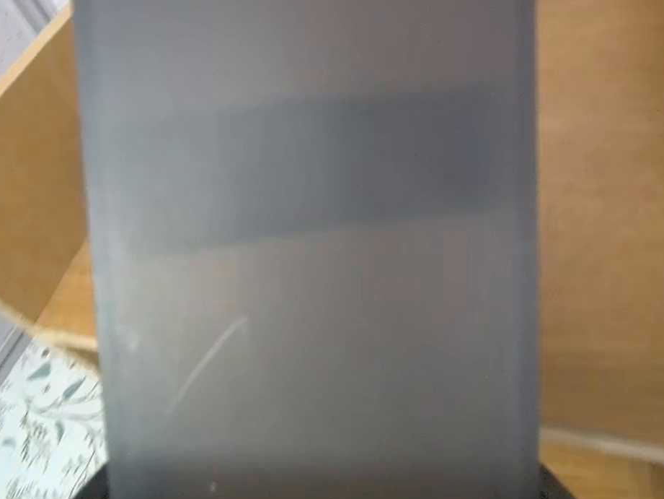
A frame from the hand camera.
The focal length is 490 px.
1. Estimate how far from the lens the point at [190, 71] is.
6.6cm
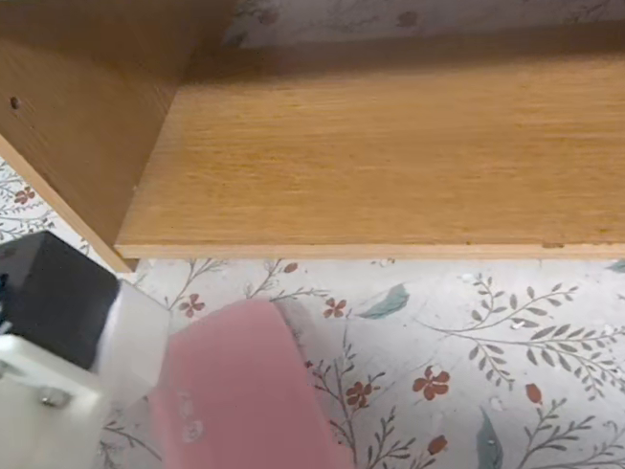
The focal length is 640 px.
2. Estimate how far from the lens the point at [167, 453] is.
32.6cm
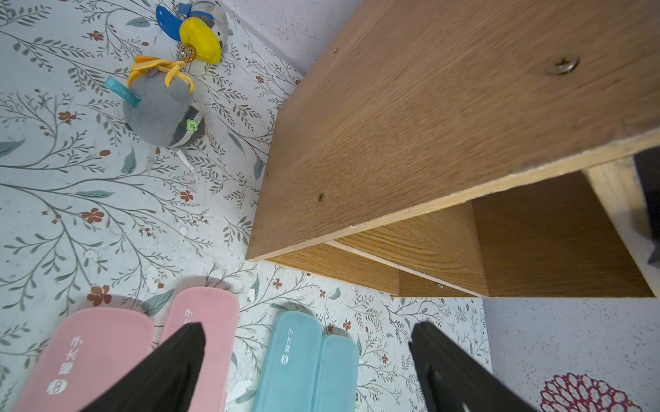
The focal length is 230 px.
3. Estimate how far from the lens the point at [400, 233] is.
24.7cm
